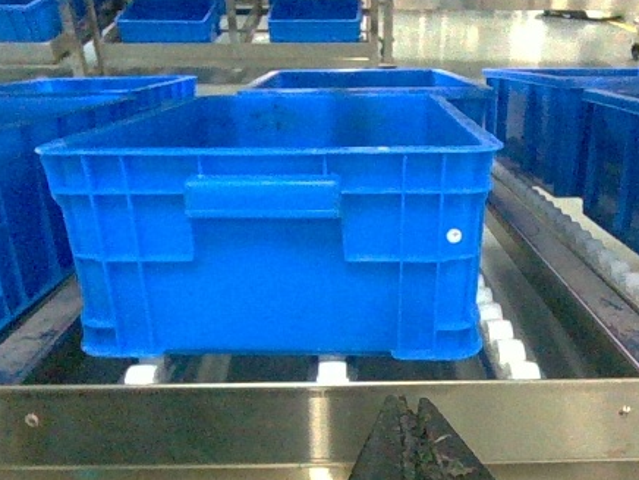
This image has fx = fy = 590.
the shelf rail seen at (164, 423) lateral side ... left
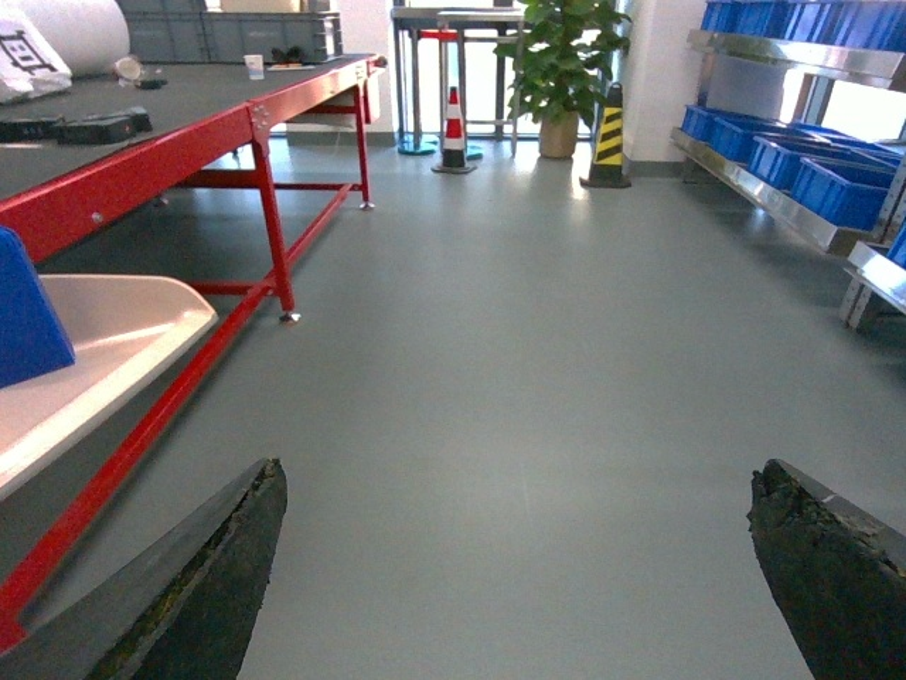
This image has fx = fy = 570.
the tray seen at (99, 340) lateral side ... left
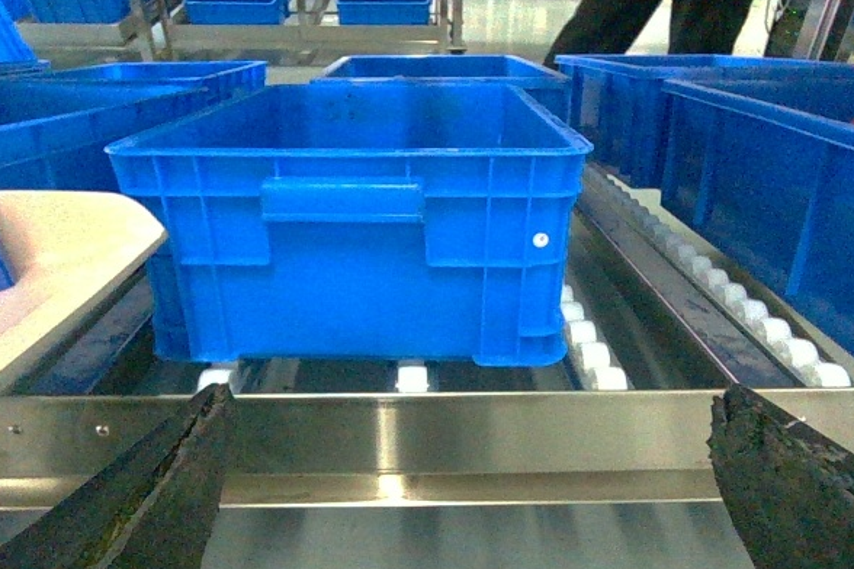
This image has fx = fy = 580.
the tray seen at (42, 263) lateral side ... left
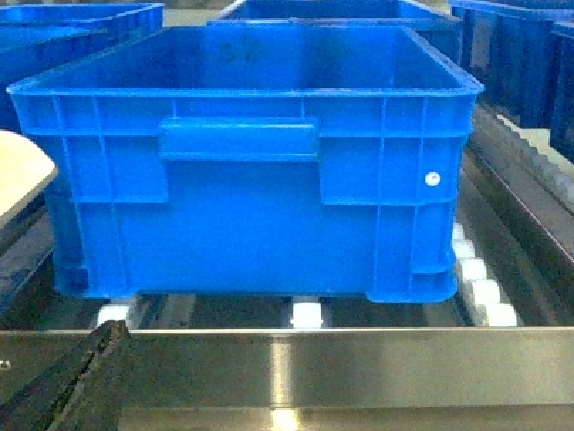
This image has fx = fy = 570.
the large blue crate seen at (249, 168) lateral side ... left
